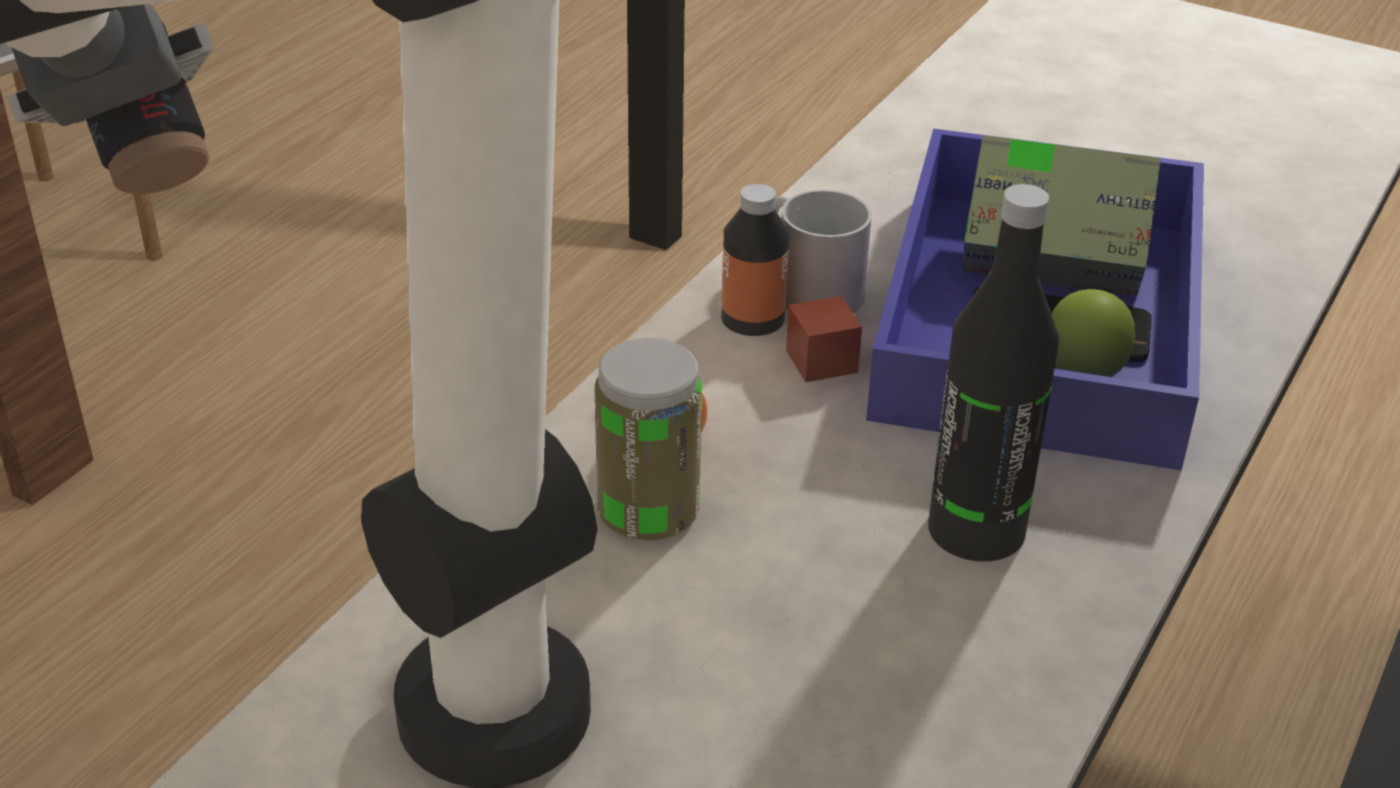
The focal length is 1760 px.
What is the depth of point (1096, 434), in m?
1.429
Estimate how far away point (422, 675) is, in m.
1.190
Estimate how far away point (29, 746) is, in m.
2.228
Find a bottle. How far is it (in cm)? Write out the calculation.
Location: (996, 395)
Edges: (948, 364), (1052, 381)
Size in the image = √((1052 − 948)² + (381 − 364)²) = 105 px
Physical size ≈ 7.4 cm
Distance = focal length × physical size / size in the image = 1760 × 7.4 / 105 = 124.0 cm
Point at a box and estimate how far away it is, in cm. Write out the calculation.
Location: (1079, 211)
Edges: (1050, 283), (1070, 146)
Size in the image = √((1070 − 1050)² + (283 − 146)²) = 138 px
Physical size ≈ 12.8 cm
Distance = focal length × physical size / size in the image = 1760 × 12.8 / 138 = 163.2 cm
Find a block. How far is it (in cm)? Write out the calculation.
Location: (823, 338)
Edges: (817, 300), (830, 377)
Size in the image = √((830 − 817)² + (377 − 300)²) = 78 px
Physical size ≈ 6.7 cm
Distance = focal length × physical size / size in the image = 1760 × 6.7 / 78 = 151.2 cm
